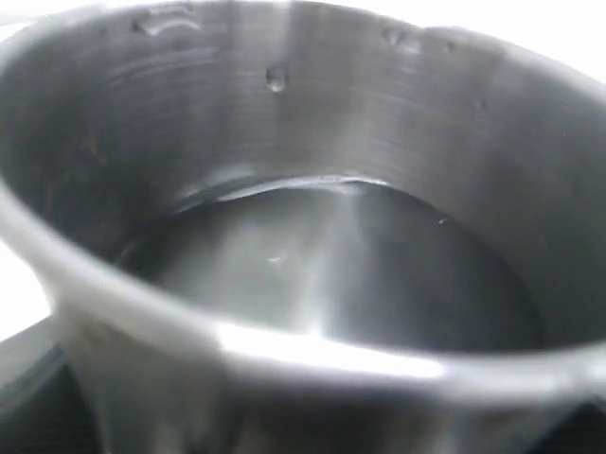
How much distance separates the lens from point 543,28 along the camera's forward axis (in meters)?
0.55
